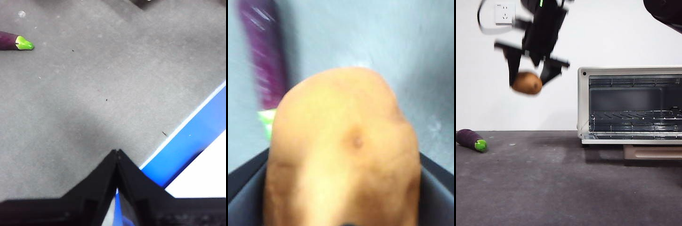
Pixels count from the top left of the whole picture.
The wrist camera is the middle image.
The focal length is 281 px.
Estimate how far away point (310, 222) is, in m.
0.07
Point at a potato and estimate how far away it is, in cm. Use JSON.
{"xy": [343, 162], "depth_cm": 8.0}
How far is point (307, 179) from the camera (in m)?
0.08
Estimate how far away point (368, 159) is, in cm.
8.2
